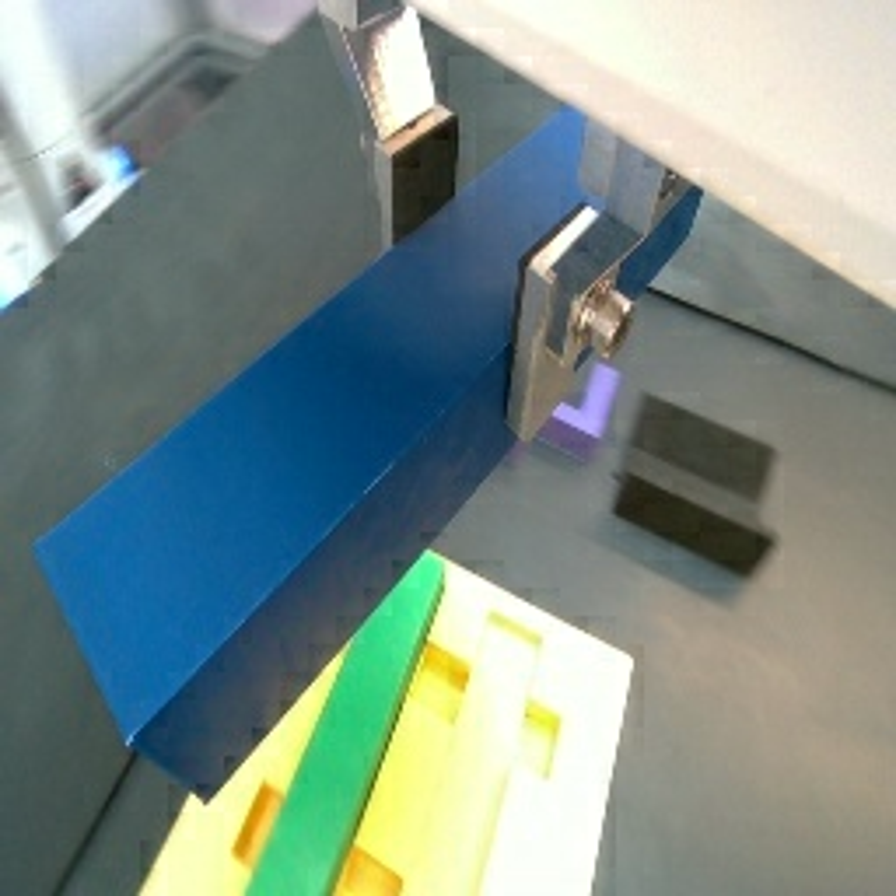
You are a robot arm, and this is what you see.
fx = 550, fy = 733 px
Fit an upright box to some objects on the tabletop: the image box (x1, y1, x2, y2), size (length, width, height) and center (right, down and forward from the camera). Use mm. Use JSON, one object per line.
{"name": "black block", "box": [612, 396, 774, 574], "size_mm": [118, 90, 48], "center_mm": [214, 20, 476]}

